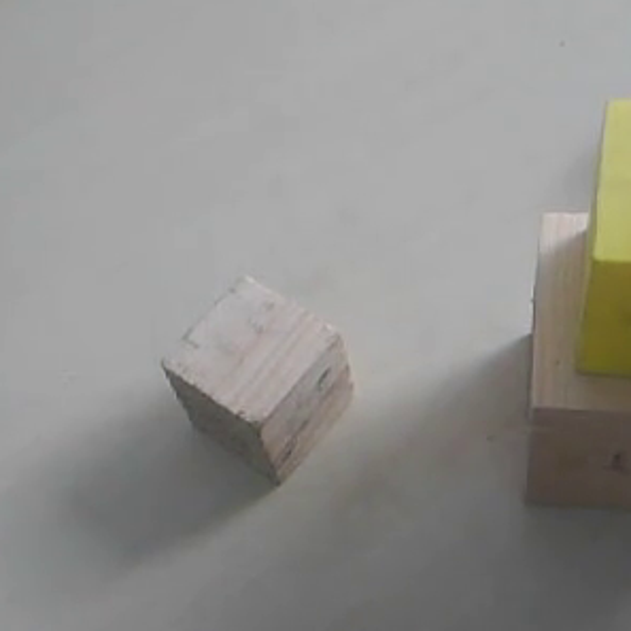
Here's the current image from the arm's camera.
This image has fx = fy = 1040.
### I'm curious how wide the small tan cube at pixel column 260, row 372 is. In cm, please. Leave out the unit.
6.5

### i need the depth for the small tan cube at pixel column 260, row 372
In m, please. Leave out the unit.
0.385

